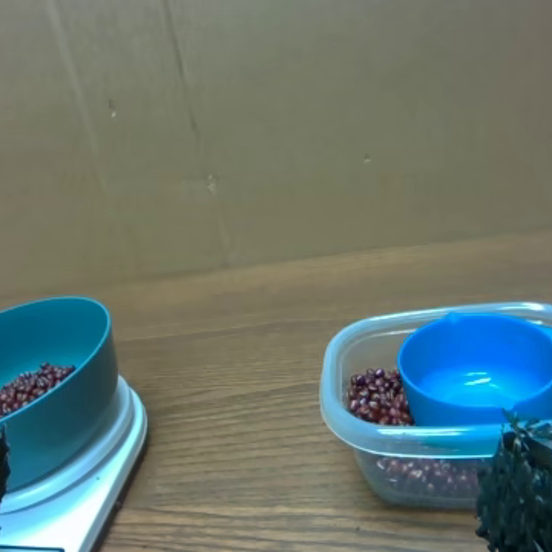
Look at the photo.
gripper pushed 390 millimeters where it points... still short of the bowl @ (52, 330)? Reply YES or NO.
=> NO
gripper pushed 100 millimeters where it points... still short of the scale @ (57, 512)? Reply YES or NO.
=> YES
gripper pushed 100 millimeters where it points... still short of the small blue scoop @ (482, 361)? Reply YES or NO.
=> YES
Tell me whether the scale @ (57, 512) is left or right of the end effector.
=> left
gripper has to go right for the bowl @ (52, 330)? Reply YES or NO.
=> NO
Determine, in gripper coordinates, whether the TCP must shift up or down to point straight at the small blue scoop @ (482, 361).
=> down
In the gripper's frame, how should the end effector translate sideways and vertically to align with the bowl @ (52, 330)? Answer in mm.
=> 170 millimeters to the left; 146 millimeters down
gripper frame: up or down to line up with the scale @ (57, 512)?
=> down
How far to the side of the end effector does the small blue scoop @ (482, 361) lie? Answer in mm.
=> 148 millimeters to the right
